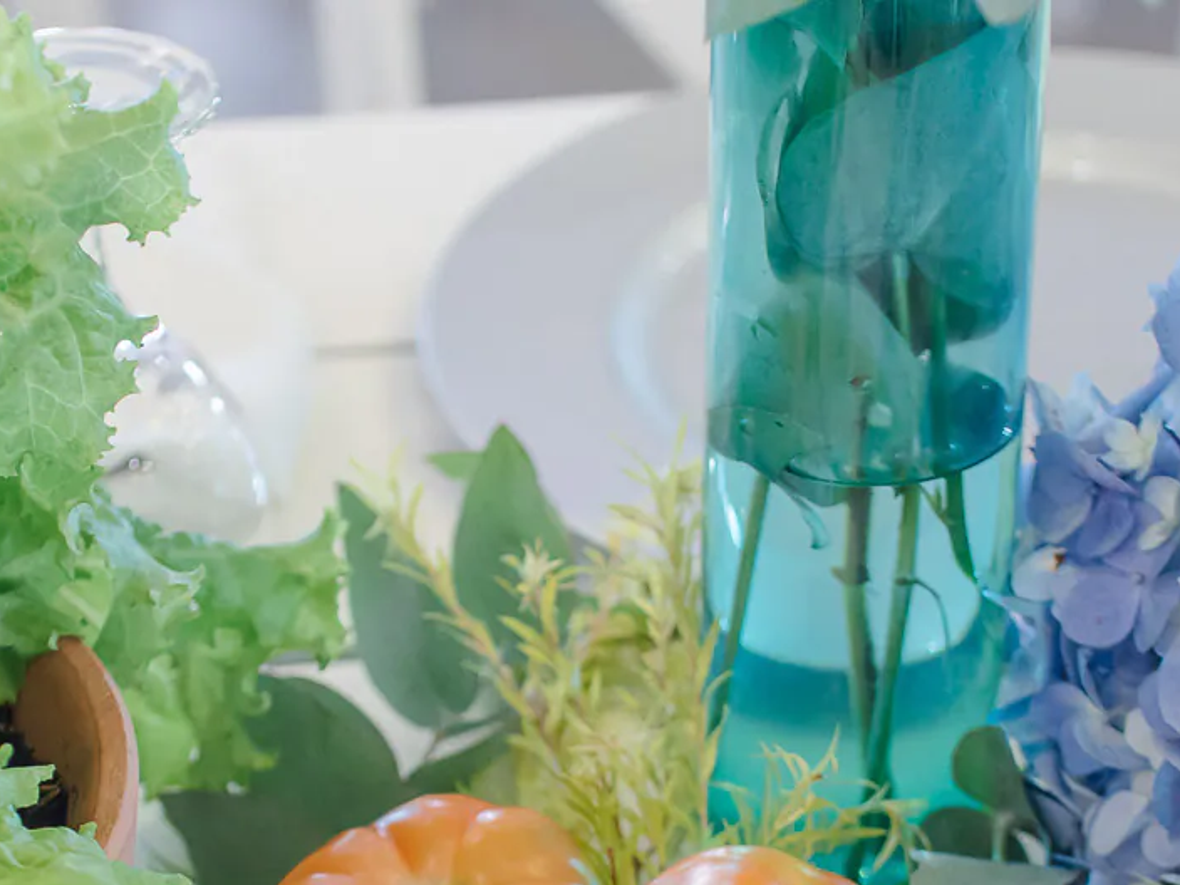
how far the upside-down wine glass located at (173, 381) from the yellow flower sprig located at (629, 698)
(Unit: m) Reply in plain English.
The estimated distance from the yellow flower sprig located at (629, 698) to the upside-down wine glass located at (173, 381) is 0.174 m.
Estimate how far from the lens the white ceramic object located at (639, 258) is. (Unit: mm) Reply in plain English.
In this image, the depth of the white ceramic object located at (639, 258) is roughly 1064 mm.
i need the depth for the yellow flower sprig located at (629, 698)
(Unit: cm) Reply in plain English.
In this image, the depth of the yellow flower sprig located at (629, 698) is roughly 86.8 cm.
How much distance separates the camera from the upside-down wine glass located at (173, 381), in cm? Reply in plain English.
Looking through the camera, the upside-down wine glass located at (173, 381) is about 94.6 cm away.
